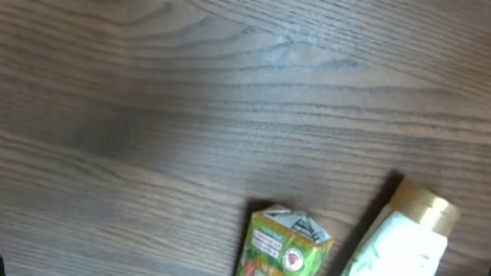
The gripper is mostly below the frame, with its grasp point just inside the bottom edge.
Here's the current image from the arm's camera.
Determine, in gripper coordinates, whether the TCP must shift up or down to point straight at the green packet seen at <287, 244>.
down
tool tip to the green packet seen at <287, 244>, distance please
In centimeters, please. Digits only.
22.6
